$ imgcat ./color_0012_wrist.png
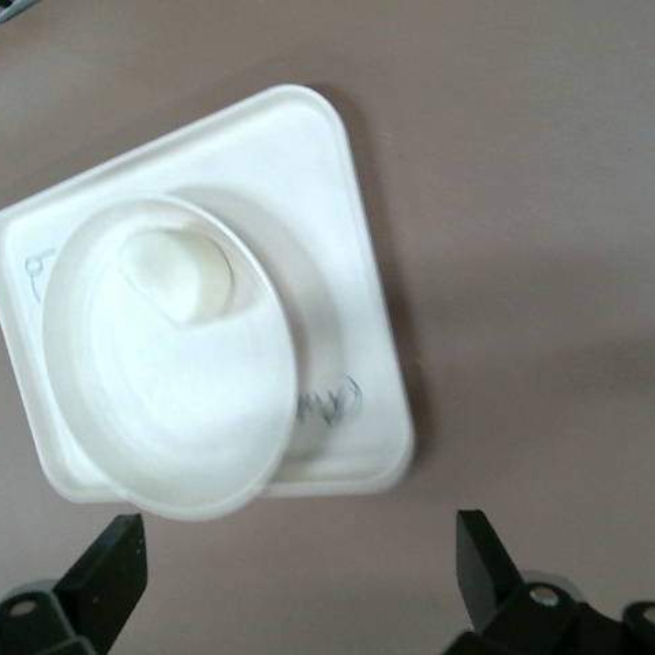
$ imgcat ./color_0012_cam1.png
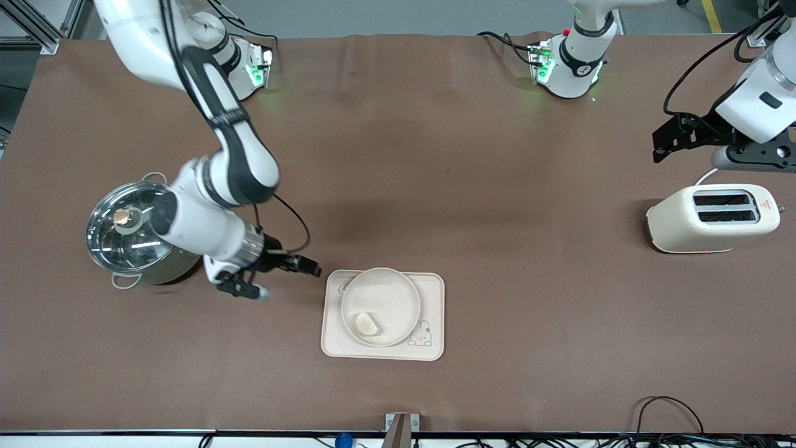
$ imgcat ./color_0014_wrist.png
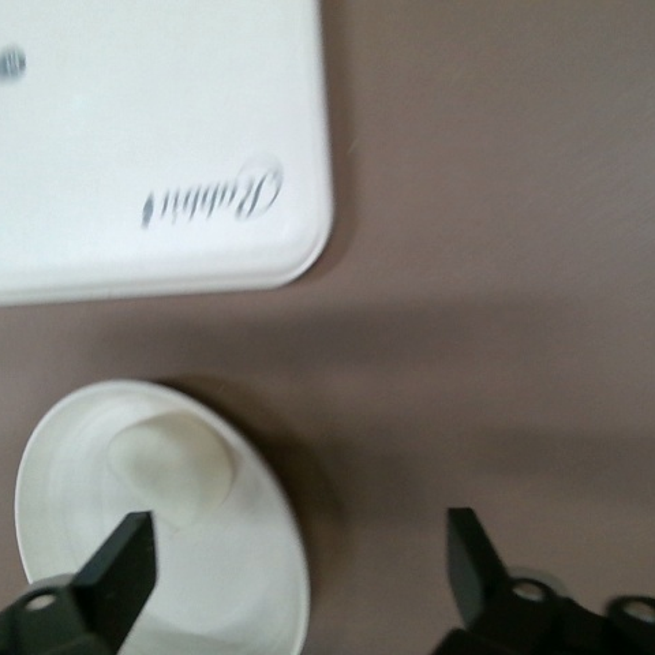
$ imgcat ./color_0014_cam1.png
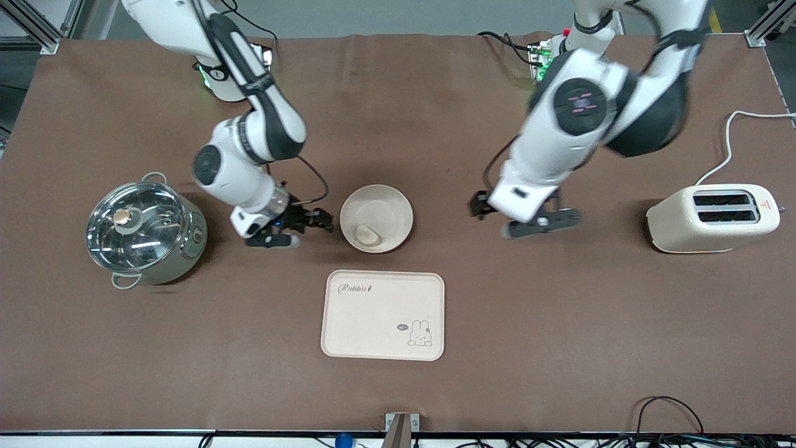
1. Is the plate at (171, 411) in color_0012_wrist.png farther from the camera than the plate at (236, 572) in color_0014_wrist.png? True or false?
true
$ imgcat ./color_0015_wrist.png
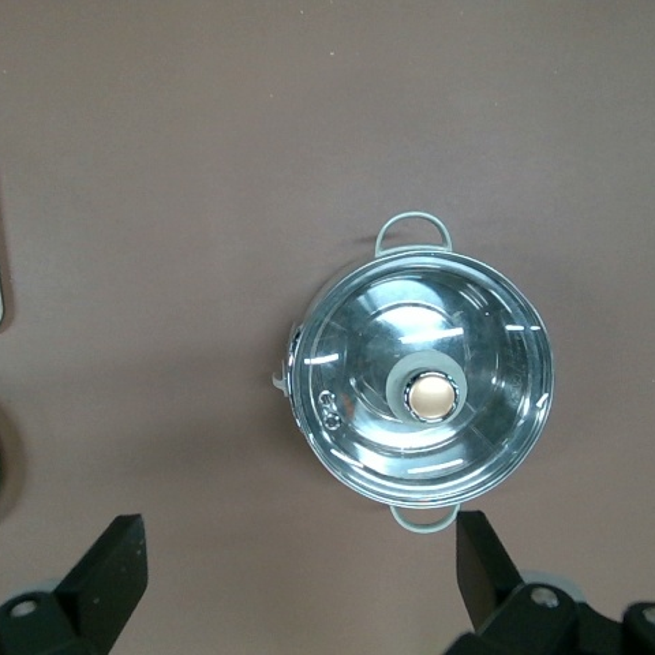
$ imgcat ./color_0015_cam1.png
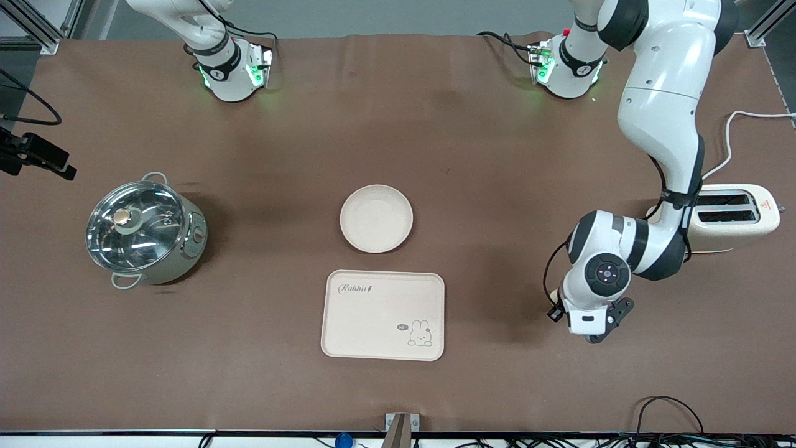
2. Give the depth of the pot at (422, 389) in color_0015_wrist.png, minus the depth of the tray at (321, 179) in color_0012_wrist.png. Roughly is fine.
155 mm
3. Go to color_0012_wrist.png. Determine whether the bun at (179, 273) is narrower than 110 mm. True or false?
true
